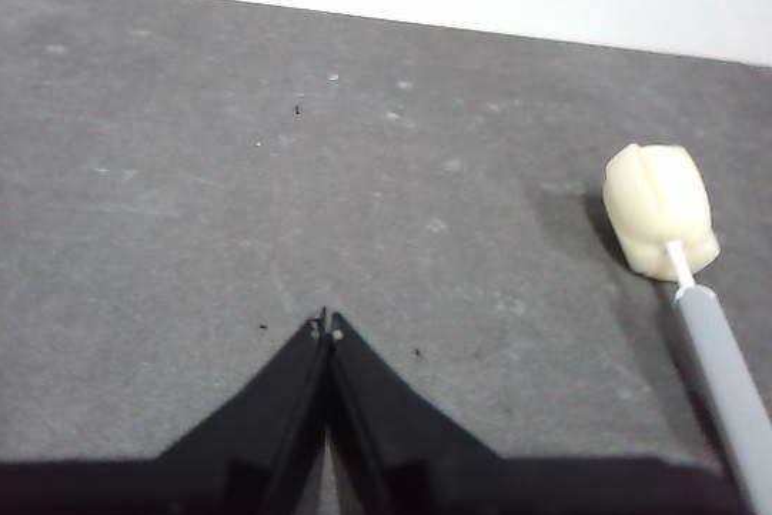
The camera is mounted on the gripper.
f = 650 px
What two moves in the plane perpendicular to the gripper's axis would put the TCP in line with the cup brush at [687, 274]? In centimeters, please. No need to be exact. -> You'd move 19 cm right and 8 cm down.
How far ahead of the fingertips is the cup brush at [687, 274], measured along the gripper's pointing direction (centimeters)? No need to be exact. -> 19 cm.
